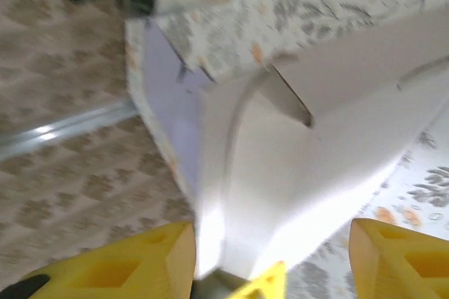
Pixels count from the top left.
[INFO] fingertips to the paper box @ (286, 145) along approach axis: 0.036 m
